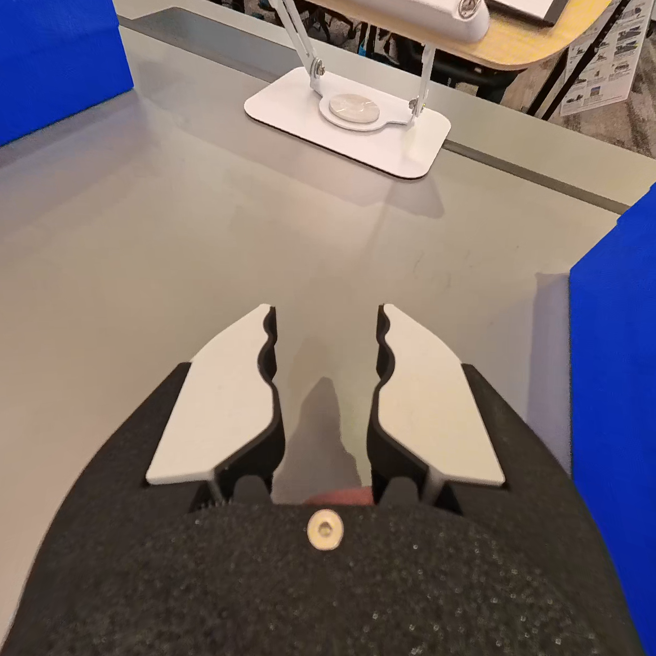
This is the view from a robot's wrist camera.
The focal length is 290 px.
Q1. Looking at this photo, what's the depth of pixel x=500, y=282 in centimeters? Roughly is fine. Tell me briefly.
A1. About 25 centimetres from the camera.

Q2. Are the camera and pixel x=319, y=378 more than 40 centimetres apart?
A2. No.

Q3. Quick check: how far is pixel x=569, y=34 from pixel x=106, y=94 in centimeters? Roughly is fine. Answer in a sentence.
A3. I'd say 41 centimetres.

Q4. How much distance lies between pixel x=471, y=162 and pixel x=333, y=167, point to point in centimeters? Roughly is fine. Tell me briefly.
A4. approx 17 centimetres

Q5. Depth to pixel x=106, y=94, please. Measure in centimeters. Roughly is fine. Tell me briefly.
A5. Estimated at 31 centimetres.

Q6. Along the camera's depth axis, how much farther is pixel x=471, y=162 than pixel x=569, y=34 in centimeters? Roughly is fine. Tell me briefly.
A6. Close to 16 centimetres.

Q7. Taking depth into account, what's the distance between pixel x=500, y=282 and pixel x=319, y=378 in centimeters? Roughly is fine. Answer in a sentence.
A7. It comes to 18 centimetres.

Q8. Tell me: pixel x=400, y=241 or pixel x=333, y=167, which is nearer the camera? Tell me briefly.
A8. Should be pixel x=400, y=241.

